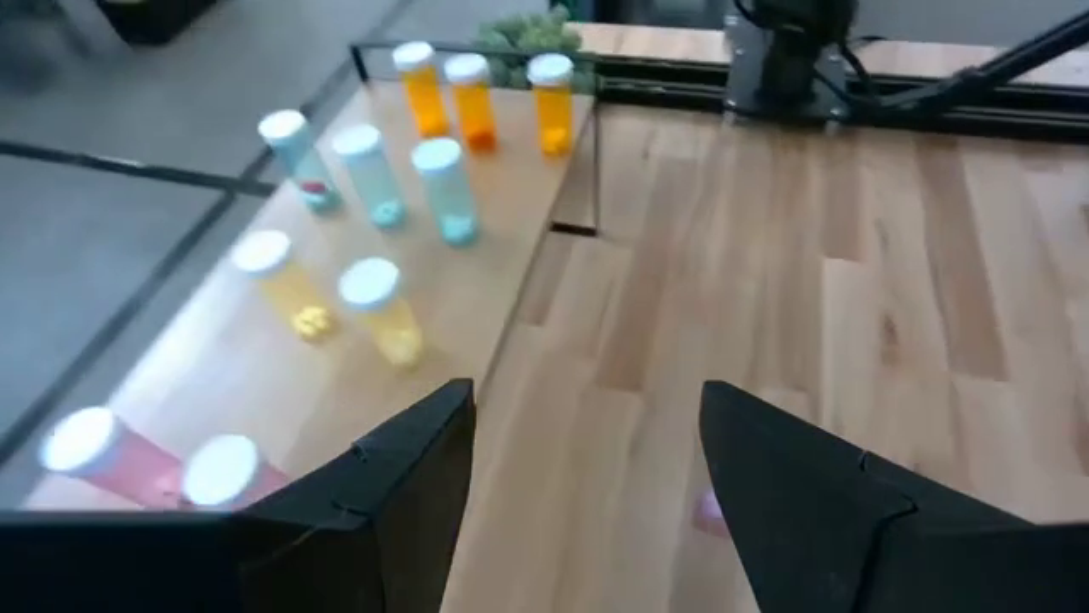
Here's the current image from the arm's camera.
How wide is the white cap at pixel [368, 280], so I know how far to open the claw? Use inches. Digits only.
1.0
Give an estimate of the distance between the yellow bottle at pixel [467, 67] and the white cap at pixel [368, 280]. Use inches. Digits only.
7.0
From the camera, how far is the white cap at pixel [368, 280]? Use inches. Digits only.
9.7
